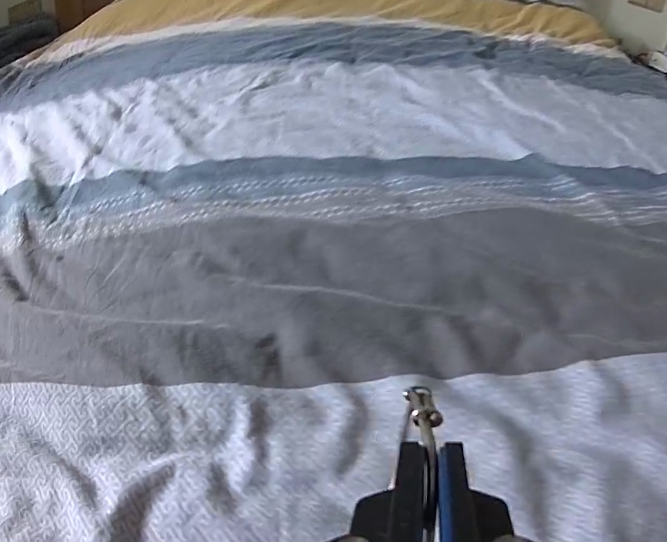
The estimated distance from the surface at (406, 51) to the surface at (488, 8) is 0.506 m.
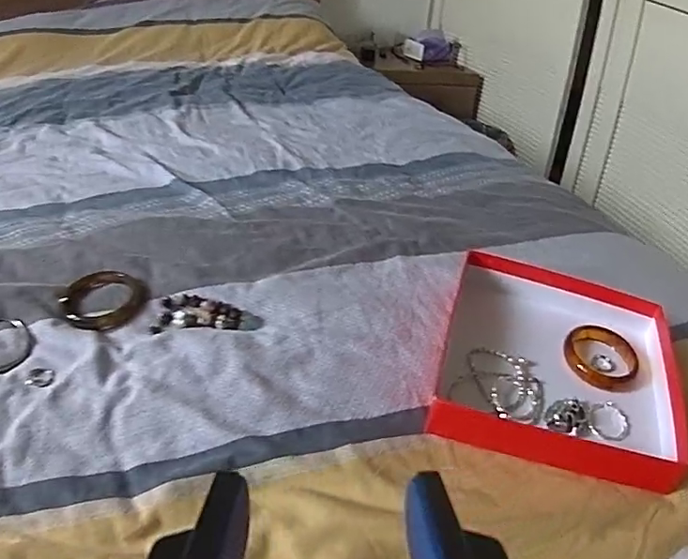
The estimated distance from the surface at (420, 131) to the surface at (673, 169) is 0.749 m.
